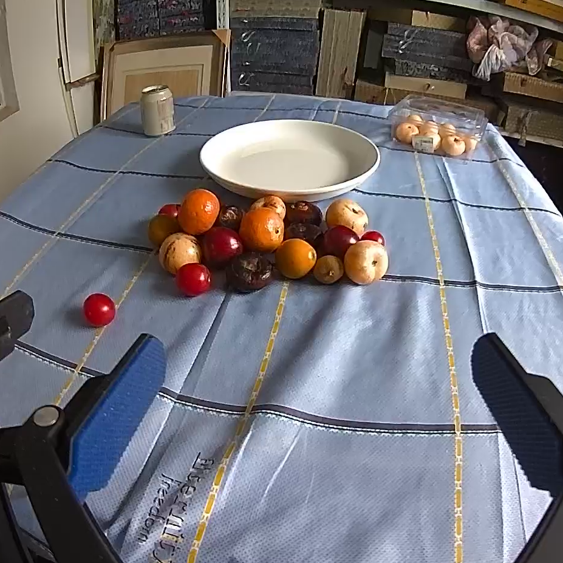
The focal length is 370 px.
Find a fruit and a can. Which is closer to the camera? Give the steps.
Fruit: at (365, 262), depth ≈ 34.7 cm
Can: at (156, 98), depth ≈ 60.9 cm
Compare the depths: 34.7 < 60.9
Answer: fruit
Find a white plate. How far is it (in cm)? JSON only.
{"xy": [287, 158], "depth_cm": 56.9}
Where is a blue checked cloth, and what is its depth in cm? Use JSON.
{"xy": [297, 473], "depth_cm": 21.0}
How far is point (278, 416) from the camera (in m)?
0.243
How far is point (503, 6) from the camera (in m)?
1.166
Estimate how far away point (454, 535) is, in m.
0.168
